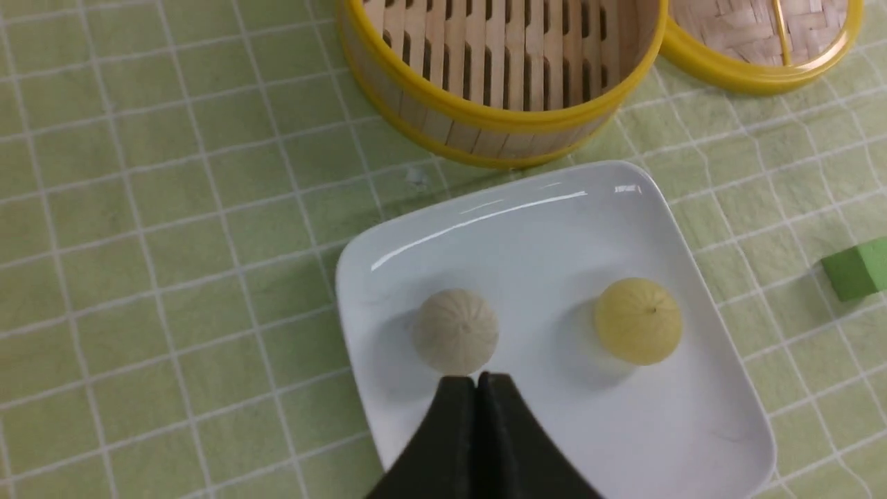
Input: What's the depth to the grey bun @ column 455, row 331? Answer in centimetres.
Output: The camera is 36.4 centimetres from the grey bun @ column 455, row 331.
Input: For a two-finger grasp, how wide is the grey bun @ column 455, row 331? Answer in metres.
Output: Close to 0.052 metres.
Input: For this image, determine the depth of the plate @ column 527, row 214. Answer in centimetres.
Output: 42.8 centimetres.
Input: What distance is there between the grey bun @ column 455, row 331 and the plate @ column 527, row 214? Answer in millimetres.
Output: Roughly 109 millimetres in a straight line.
